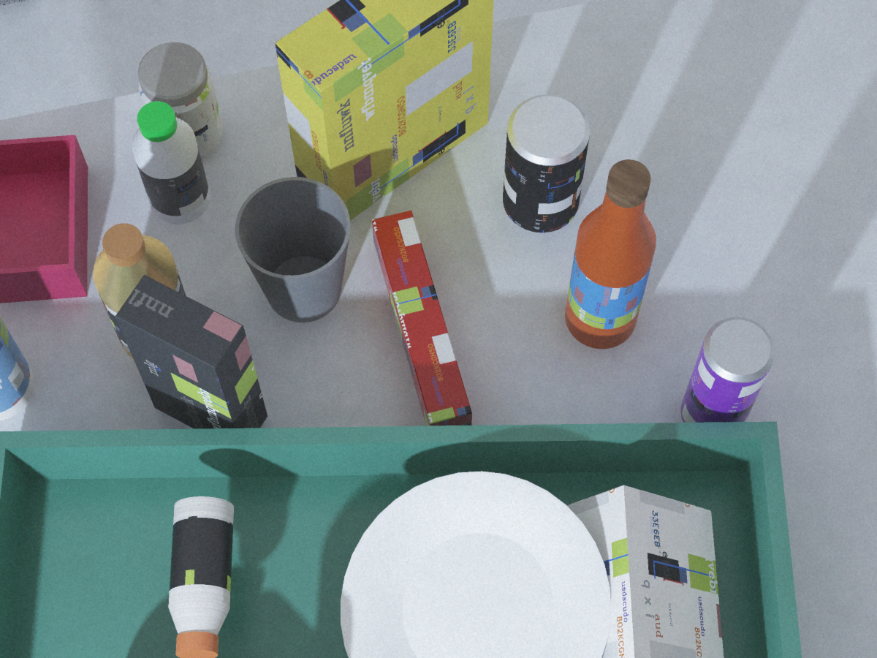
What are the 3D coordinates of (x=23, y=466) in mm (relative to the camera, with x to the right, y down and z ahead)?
(-325, 107, 1264)

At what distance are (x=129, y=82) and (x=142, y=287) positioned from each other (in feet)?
4.326

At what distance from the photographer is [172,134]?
1291mm

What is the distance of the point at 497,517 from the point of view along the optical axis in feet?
3.925

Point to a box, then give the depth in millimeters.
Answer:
(384, 90), 1257 millimeters

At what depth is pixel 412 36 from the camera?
1224 mm

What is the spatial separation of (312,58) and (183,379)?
10.14 inches

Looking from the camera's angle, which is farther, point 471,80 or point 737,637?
point 471,80

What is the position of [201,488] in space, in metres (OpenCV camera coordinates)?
(-0.189, 0.127, 1.289)

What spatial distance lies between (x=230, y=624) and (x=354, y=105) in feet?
1.343

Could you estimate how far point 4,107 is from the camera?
240.1 centimetres

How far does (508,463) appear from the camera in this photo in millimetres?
1271

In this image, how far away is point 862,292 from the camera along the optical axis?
1.362 m

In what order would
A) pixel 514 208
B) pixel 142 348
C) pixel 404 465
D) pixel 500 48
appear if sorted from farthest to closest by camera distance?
pixel 500 48, pixel 514 208, pixel 404 465, pixel 142 348

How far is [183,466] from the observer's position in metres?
1.270

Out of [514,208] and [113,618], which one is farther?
[514,208]

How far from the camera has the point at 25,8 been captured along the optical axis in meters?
2.475

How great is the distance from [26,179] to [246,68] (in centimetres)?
105.6
